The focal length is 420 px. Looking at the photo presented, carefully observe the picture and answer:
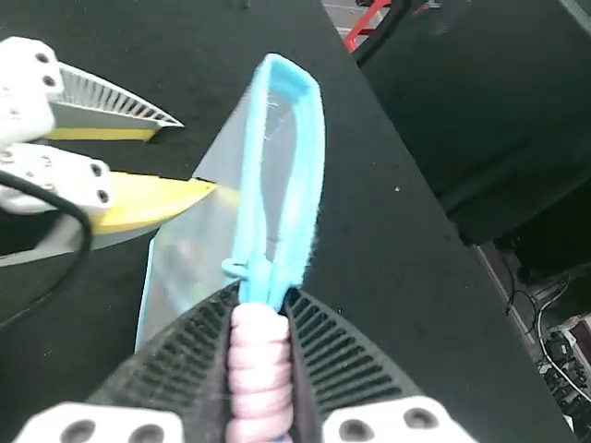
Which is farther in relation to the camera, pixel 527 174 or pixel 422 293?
pixel 527 174

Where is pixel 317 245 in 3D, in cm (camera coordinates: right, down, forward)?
(2.6, 2.9, 40.3)

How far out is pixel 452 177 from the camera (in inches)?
28.17

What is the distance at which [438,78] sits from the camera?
2.229 feet

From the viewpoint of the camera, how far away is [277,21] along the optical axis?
0.518 m

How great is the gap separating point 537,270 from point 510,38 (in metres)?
0.703

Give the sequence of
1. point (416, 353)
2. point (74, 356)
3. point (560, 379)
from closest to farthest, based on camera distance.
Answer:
point (74, 356) → point (416, 353) → point (560, 379)

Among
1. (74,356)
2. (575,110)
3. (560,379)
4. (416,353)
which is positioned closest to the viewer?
(74,356)

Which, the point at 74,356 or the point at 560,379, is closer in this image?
the point at 74,356

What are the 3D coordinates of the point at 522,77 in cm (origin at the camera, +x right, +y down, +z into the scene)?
(32.4, -19.5, 58.8)

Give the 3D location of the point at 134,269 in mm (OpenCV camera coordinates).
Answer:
(-120, 41, 324)

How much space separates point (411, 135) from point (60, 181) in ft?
2.243

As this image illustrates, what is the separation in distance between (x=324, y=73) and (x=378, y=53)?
0.287m

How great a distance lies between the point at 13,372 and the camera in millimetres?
266

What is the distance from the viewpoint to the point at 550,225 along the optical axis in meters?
1.047

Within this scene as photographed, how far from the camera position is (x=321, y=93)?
1.633 ft

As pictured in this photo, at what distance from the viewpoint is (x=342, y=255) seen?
41.0cm

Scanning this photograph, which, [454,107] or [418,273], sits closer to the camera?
[418,273]

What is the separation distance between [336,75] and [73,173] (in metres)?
0.436

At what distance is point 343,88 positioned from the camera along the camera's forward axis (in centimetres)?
51.7

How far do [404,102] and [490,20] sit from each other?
178 mm

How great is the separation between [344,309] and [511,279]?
2.638 ft

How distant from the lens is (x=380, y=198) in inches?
18.25
